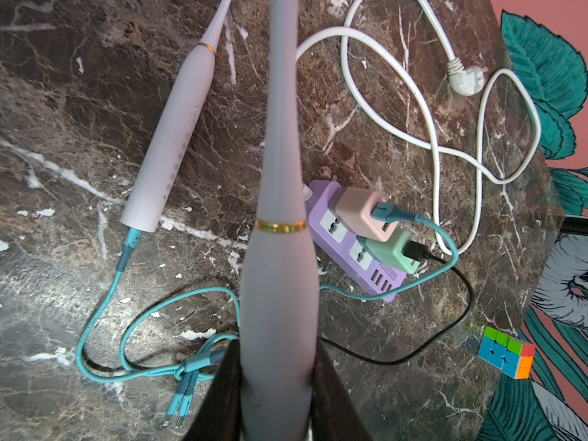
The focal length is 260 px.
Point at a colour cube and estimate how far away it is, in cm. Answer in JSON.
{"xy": [507, 352], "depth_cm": 43.8}
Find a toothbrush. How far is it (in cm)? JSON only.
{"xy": [143, 208], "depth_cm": 17.8}
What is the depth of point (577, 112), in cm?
46.1
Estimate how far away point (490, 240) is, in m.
0.452
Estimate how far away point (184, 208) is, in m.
0.211
